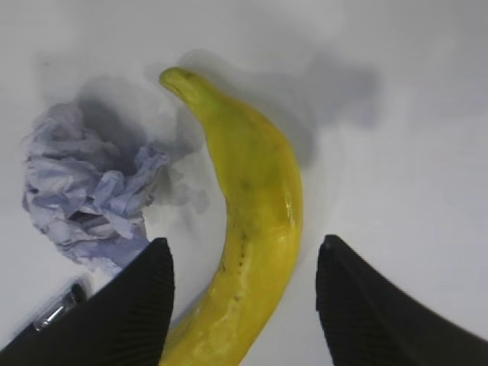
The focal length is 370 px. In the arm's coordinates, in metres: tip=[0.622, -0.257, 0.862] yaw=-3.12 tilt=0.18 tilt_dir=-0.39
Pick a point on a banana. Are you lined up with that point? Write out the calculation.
Banana: at (252, 154)
Going straight down, the gripper lands at: (252, 206)
Error right in the picture ≈ -0.002 m
Error up in the picture ≈ 0.019 m
Picture right, in the arm's axes = (cos(yaw), sin(yaw)) = (cos(-3.12), sin(-3.12)) = (-1.000, -0.022)
Picture up, in the arm's axes = (-sin(yaw), cos(yaw)) = (0.022, -1.000)
Move = error right × picture right + error up × picture up = -0.002 × (-1.000, -0.022) + 0.019 × (0.022, -1.000) = (0.002, -0.019) m
New position = tip + move = (0.622, -0.257) + (0.002, -0.019) = (0.624, -0.276) m
Distance to move = √(0.002² + (-0.019)²) = 0.019 m
Lined up (within 0.02 m)? 0.019 < 0.02, so yes
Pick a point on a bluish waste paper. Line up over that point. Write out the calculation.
Bluish waste paper: at (81, 202)
Going straight down, the gripper lands at: (252, 206)
Error right in the picture ≈ -0.070 m
Error up in the picture ≈ -0.001 m
Picture right, in the arm's axes = (cos(yaw), sin(yaw)) = (cos(-3.12), sin(-3.12)) = (-1.000, -0.022)
Picture up, in the arm's axes = (-sin(yaw), cos(yaw)) = (0.022, -1.000)
Move = error right × picture right + error up × picture up = -0.070 × (-1.000, -0.022) + (-0.001) × (0.022, -1.000) = (0.070, 0.003) m
New position = tip + move = (0.622, -0.257) + (0.070, 0.003) = (0.692, -0.254) m
Distance to move = √(0.070² + 0.003²) = 0.070 m
Lined up to begin with (within 0.02 m)? 0.070 ≥ 0.02, so no
